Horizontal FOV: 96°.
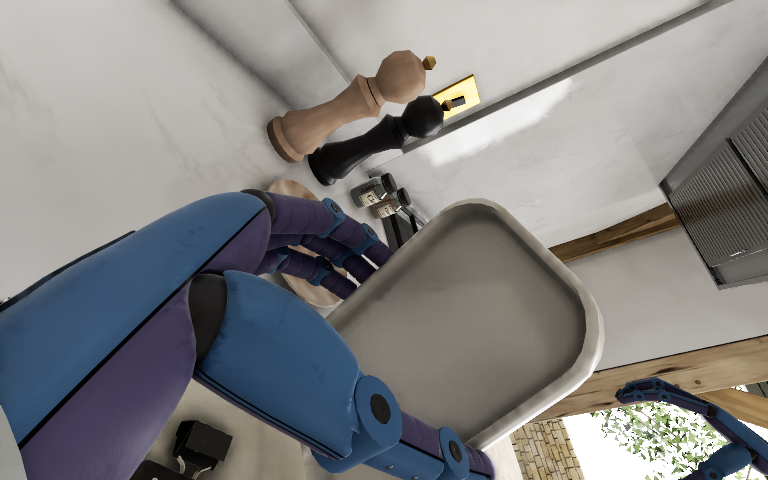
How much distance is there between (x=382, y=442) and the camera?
0.094m

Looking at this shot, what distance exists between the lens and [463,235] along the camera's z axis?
0.657 ft

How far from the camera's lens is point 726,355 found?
1898 millimetres

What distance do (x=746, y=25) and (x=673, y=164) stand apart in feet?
2.468

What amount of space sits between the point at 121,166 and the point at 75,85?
0.063m

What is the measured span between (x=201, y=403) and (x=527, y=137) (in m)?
0.852

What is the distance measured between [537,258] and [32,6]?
0.369 m

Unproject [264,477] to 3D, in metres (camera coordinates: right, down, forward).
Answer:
(-0.084, 0.166, 0.245)

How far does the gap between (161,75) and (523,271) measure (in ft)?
1.201

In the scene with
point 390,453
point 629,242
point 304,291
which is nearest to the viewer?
point 390,453

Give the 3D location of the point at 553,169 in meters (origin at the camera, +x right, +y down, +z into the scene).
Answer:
(0.518, -0.215, 1.067)

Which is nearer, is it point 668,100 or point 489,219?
point 489,219

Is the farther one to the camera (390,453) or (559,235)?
(559,235)

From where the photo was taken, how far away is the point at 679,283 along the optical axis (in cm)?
205.0

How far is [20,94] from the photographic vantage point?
0.712ft

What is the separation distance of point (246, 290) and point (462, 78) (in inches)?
25.81

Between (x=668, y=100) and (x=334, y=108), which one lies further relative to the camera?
(x=668, y=100)

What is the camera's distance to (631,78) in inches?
28.71

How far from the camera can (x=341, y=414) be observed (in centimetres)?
9.1

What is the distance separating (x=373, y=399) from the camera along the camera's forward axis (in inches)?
3.99

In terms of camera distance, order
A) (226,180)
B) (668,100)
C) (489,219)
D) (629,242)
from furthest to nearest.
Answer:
1. (629,242)
2. (668,100)
3. (226,180)
4. (489,219)

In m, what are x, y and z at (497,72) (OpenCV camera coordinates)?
(0.209, -0.309, 0.644)

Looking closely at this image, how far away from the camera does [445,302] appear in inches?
7.45
